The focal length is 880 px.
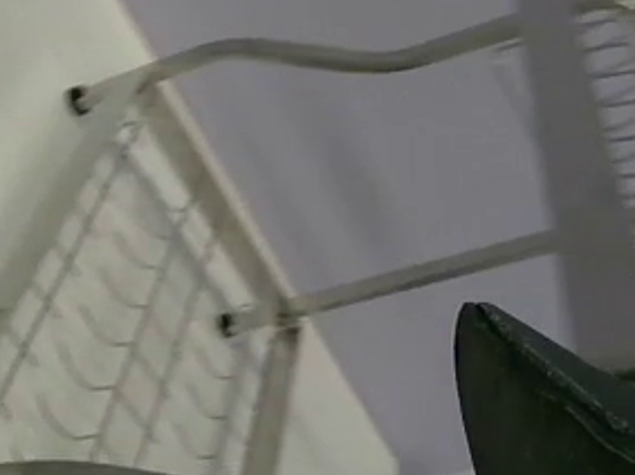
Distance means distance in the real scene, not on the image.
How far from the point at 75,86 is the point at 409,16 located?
0.984 feet

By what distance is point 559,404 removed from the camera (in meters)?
0.103

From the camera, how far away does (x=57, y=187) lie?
2.026 ft

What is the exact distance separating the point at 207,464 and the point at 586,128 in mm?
445

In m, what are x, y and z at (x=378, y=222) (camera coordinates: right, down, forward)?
(0.063, -0.016, 0.944)

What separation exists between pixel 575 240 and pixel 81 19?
51.4 centimetres

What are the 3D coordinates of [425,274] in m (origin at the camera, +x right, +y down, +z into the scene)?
(0.089, 0.031, 0.749)

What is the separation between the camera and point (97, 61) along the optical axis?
2.382ft

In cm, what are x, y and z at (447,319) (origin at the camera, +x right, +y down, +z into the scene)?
(14.7, 9.3, 102.5)

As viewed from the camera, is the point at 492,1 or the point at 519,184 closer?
the point at 492,1

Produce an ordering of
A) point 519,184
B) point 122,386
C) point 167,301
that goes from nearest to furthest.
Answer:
point 122,386
point 167,301
point 519,184

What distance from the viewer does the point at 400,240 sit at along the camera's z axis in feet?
3.141

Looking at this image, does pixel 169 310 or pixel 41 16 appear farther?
pixel 169 310

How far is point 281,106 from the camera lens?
85.8 cm

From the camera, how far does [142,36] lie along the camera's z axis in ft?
2.666

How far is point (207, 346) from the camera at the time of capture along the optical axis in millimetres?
771

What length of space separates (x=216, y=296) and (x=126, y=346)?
15.7 centimetres

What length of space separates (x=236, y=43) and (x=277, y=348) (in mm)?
297

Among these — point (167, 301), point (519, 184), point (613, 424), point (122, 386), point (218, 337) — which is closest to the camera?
point (613, 424)

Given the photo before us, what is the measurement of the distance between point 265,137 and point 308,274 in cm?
18.9

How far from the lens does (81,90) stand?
68.4 cm

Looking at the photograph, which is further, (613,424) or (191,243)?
(191,243)

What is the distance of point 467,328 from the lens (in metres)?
0.150
